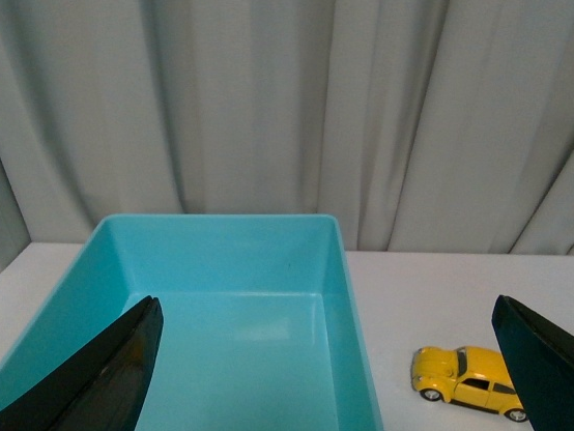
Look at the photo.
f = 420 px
Please report the distance between the lens and the spot at pixel (91, 72). Reply in plain English. About 42.0 cm.
Which is at a greater distance from the camera, the spot at pixel (316, 305) or the spot at pixel (482, 30)? Reply in plain English. It would be the spot at pixel (316, 305).
In the actual world, the spot at pixel (316, 305) is how far from the spot at pixel (73, 205)? Reply in plain English. Roughly 32.4 cm.
